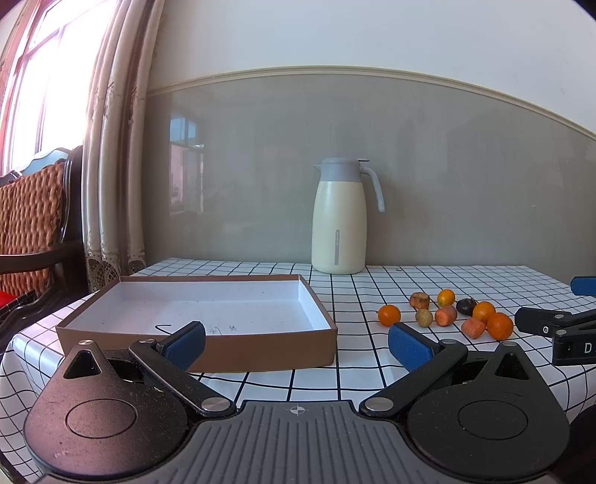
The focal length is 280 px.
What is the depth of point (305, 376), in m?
0.28
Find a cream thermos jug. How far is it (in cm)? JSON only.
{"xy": [340, 204], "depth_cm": 62.8}
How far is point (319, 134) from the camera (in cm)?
71.5
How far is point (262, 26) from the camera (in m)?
0.66
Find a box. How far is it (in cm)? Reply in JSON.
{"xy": [263, 323], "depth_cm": 39.5}
